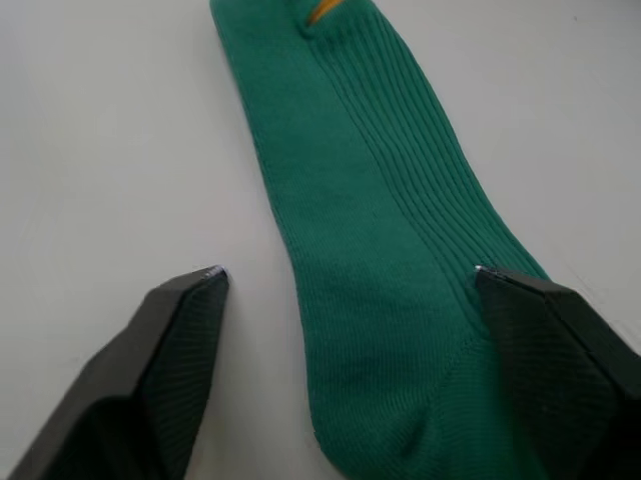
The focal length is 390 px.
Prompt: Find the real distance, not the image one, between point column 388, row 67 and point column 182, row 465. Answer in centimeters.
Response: 13.2 centimeters

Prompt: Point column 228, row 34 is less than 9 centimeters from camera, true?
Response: no

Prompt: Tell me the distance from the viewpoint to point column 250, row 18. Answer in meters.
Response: 0.142 meters

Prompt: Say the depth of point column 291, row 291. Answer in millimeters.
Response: 106 millimeters

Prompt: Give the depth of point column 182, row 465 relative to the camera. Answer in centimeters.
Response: 7.2 centimeters

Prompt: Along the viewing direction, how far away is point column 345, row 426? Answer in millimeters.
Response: 86 millimeters

